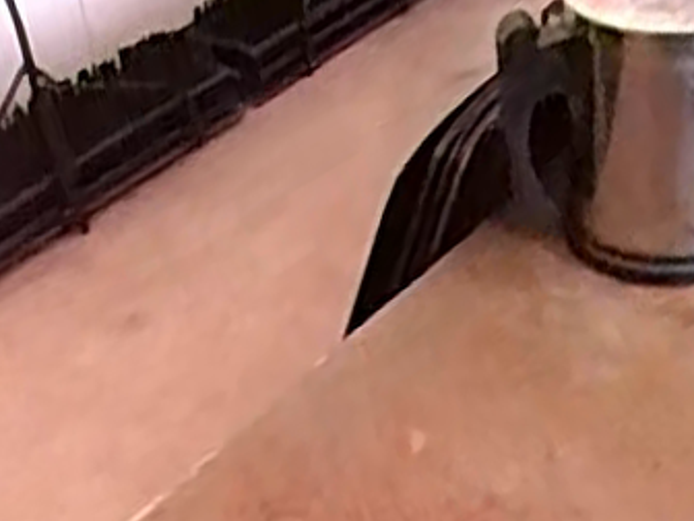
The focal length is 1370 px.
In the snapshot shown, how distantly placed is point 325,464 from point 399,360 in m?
0.064

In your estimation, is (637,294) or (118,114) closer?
(637,294)

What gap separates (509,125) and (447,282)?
71 millimetres

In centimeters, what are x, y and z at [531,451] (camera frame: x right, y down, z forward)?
(6.5, 6.7, 48.7)

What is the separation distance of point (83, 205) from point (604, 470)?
1256mm

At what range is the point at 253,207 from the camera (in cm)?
167.7

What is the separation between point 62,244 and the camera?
5.371 feet

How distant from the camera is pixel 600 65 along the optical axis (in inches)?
20.70

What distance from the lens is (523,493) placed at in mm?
475

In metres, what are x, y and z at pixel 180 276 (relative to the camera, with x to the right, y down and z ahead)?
(-0.194, 0.018, 1.602)

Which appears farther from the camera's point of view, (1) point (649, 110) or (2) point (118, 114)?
(2) point (118, 114)

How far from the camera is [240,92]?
182.6cm

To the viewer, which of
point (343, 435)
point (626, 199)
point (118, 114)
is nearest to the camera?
point (343, 435)

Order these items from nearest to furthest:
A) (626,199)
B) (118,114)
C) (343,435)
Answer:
(343,435)
(626,199)
(118,114)

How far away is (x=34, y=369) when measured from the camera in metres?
1.400

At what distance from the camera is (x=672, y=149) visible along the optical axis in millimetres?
534

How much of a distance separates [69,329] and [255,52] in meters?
0.525

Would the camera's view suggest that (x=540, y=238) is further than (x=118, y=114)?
No

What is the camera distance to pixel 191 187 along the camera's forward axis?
172.7 centimetres

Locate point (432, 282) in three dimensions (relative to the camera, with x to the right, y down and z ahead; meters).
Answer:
(0.036, 0.009, 0.576)

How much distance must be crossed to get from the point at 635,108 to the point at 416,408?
144 mm

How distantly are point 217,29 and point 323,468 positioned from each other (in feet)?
4.859

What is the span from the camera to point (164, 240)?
64.98 inches
